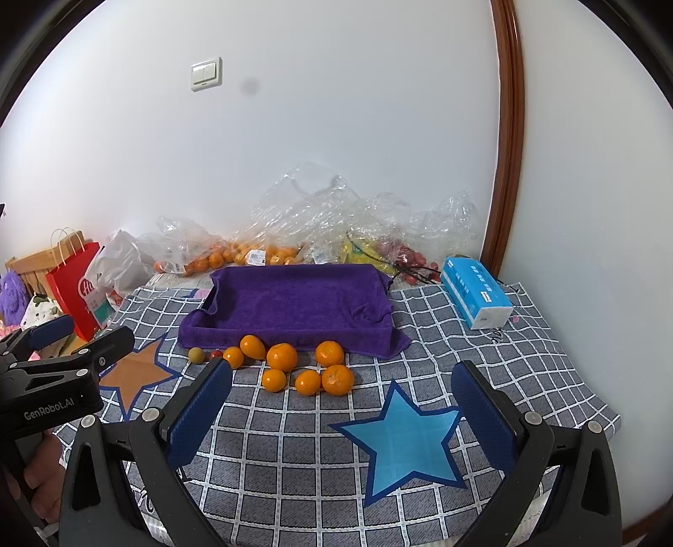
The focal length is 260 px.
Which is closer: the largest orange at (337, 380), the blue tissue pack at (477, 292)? That's the largest orange.
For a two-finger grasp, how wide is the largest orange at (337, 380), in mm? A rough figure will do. About 42 mm, judging by the image.
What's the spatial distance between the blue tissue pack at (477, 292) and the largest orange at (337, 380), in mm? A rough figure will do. Just about 288 mm.
